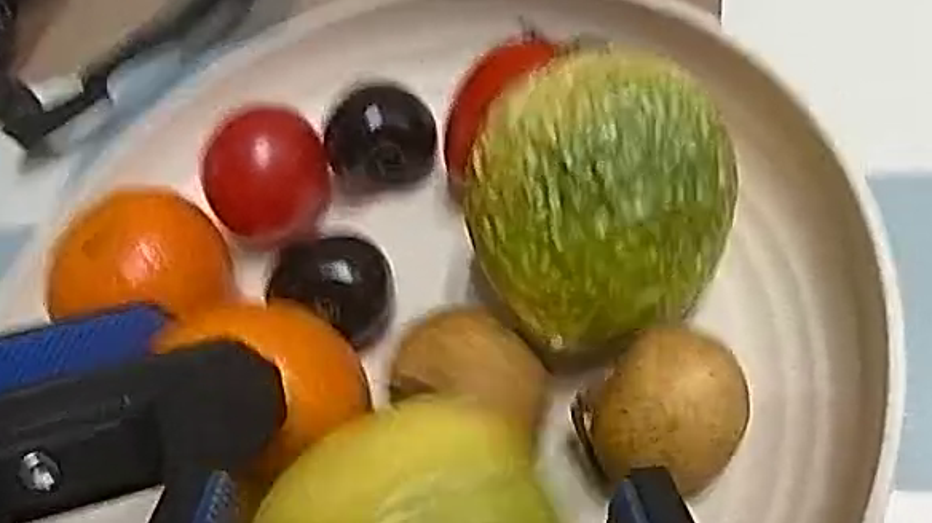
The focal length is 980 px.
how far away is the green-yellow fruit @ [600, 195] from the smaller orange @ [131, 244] 88 millimetres.
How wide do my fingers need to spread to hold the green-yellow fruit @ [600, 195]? 47 millimetres.
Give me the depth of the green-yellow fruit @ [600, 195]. 153 millimetres.
